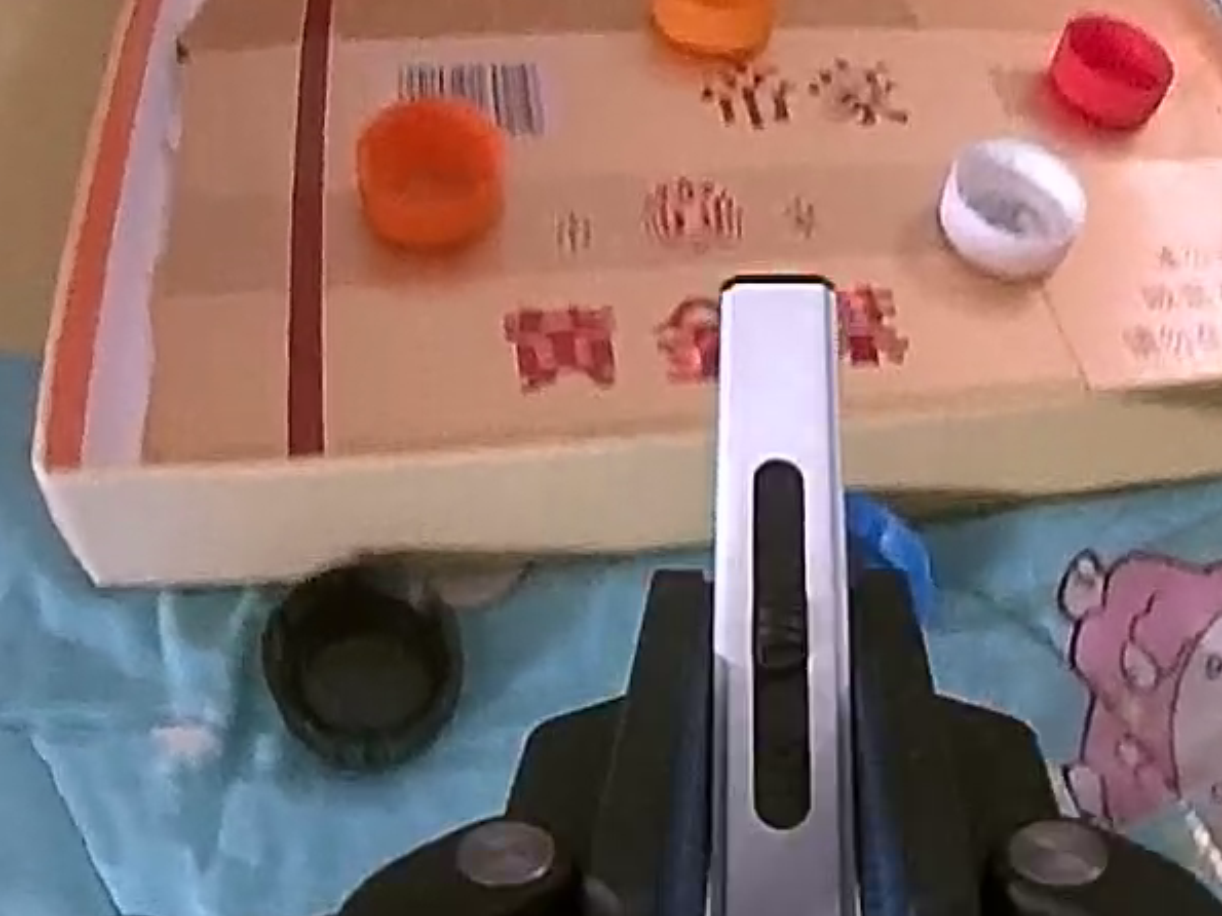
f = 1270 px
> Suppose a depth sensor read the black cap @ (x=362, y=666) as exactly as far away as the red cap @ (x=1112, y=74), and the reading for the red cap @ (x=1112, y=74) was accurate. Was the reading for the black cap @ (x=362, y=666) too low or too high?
too high
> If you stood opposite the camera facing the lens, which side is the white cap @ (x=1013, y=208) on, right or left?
left
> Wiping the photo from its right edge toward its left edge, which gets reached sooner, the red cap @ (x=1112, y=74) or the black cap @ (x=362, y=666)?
the red cap
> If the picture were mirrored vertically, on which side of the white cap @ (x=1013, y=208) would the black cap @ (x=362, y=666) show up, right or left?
left
